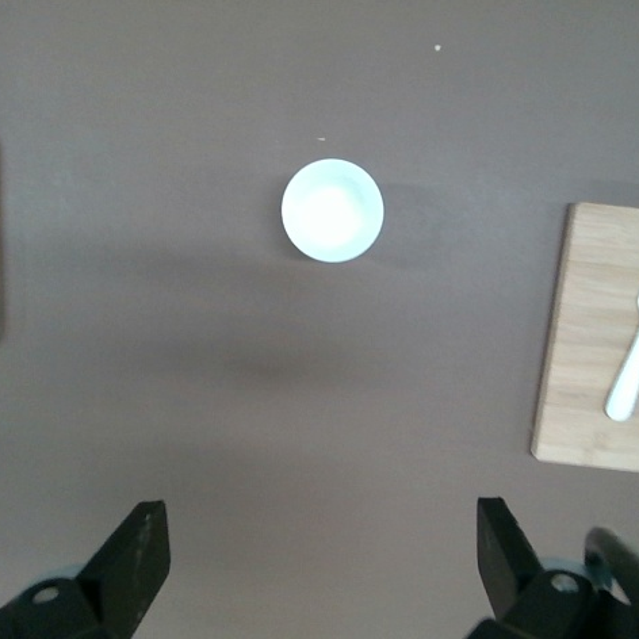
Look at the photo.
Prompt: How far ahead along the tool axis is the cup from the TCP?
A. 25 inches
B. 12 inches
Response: B. 12 inches

